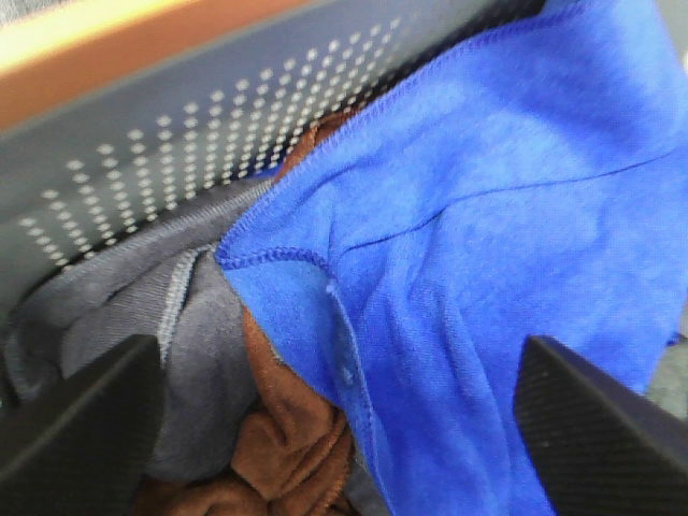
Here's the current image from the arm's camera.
Compared with the right side of the image, does the left side show less or more of the grey cloth at (x=141, y=312)?
(A) less
(B) more
-> (B) more
Sliding the grey perforated basket at (x=216, y=119) straight sideways out of the frame, which way is the shorter trip, left or right?
(A) left
(B) right
-> (A) left
